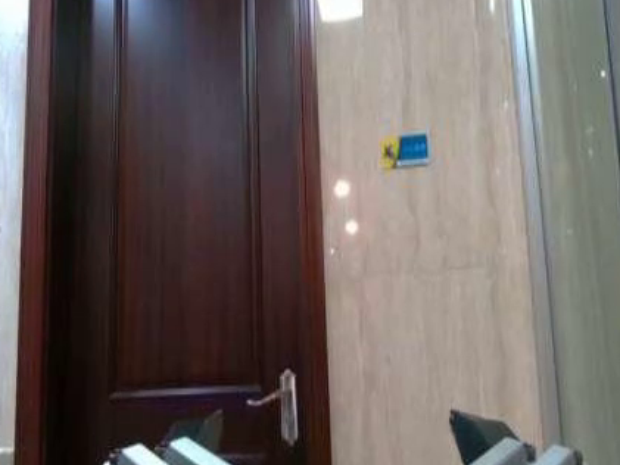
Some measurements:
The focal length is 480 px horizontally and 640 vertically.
Can you tell how far the spot at pixel (94, 233) is from the camera, in metres? Use a full sentence.

In camera coordinates, the spot at pixel (94, 233) has a depth of 1.34 m.

How far is the spot at pixel (192, 245) from where the picture was taken, in metres? Use a full sentence.

From the viewpoint of this photo, the spot at pixel (192, 245) is 1.31 m away.

How much distance lies between the spot at pixel (364, 77) and the spot at pixel (94, 233), point to point, in metres? Use a full sentence.

Taking depth into account, the spot at pixel (364, 77) and the spot at pixel (94, 233) are 0.81 m apart.

Please determine how far apart the spot at pixel (69, 286) and the spot at pixel (280, 428) are. Answer in metres. Use a full sentence.

Going straight from the spot at pixel (69, 286) to the spot at pixel (280, 428) covers 0.66 m.

Checking: how far is the spot at pixel (280, 428) from my camera right now, in metres? Use a full sentence.

The camera sees the spot at pixel (280, 428) at a depth of 1.20 m.

Of the two, the spot at pixel (69, 286) and the spot at pixel (598, 305), which is closest to the camera? Use a full sentence.

Between the spot at pixel (69, 286) and the spot at pixel (598, 305), the one that comes first in depth is the spot at pixel (598, 305).

Along the viewing direction, how far away is the spot at pixel (92, 115), in metres? Use a full sentence.

The distance from the camera to the spot at pixel (92, 115) is 1.40 m.

